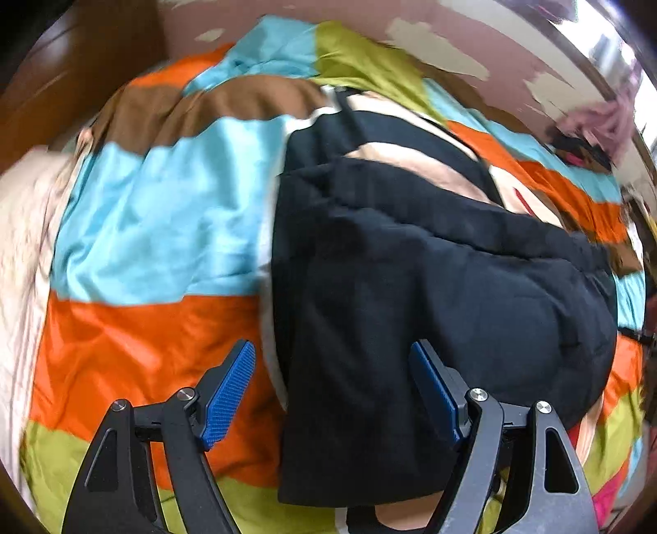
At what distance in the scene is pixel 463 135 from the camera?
39.7cm

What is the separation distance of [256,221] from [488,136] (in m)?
0.561

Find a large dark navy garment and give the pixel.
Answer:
(431, 288)

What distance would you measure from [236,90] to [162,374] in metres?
0.341

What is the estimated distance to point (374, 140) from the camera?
0.248 m

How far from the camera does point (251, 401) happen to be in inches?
7.85

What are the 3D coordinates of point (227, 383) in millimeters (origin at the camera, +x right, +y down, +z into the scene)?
(-38, 39, 81)

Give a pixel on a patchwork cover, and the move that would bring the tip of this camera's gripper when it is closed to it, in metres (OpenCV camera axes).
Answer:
(156, 214), offset (-0.190, -0.103, 0.092)

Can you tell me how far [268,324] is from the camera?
216 millimetres

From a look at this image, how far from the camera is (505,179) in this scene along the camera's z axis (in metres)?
0.389

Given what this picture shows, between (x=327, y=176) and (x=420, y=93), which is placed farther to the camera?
(x=420, y=93)

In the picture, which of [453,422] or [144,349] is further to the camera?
[144,349]

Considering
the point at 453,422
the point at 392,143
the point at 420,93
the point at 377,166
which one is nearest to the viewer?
the point at 453,422

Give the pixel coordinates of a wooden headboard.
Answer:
[82,74]

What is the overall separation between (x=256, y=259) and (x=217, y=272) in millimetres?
38

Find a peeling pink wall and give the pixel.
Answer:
(452, 45)

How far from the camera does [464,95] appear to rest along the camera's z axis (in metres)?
0.498

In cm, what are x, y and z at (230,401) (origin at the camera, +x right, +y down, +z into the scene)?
(-3.8, 4.7, 8.2)

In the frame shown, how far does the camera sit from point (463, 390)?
73mm

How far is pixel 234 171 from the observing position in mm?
226

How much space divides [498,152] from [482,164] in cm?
24.8
